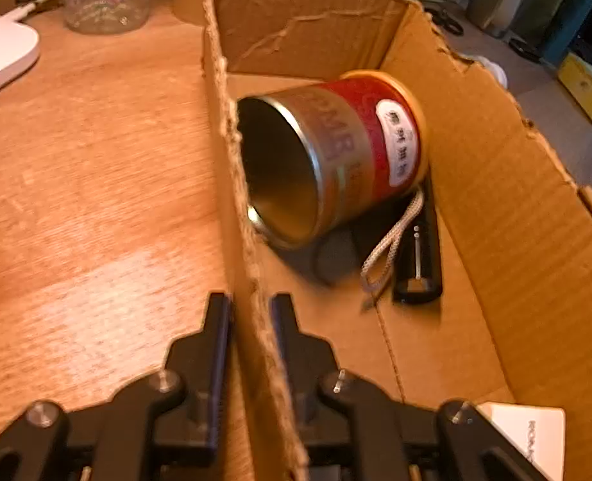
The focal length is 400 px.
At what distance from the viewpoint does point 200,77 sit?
0.204m

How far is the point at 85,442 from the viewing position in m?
0.061

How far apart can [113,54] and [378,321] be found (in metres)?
0.204

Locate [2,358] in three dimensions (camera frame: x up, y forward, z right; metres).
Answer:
(-0.041, 0.096, -0.092)

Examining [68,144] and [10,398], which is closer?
[10,398]

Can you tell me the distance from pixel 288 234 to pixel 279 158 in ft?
0.088

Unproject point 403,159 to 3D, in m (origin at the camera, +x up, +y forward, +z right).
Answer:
(0.029, 0.138, 0.040)

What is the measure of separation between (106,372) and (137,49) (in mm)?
190

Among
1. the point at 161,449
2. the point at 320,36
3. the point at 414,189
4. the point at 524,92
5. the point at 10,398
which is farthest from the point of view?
the point at 524,92

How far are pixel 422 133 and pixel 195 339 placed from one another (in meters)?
0.110

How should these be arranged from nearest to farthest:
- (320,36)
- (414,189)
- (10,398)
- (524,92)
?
1. (10,398)
2. (414,189)
3. (320,36)
4. (524,92)

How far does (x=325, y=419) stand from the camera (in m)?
0.075

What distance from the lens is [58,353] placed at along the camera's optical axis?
4.14 inches

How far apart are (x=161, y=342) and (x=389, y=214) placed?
110 mm

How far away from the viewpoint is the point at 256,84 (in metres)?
0.210

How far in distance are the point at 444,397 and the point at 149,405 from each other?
4.49 inches

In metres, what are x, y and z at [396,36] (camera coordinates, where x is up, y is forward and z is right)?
(0.122, 0.213, 0.065)

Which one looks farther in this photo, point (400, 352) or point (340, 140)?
point (400, 352)

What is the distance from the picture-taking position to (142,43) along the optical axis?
8.28 inches

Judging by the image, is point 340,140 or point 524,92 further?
point 524,92

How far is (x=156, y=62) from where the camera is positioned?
0.202 m

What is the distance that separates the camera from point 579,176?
0.996 ft

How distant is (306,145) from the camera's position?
11.2 cm
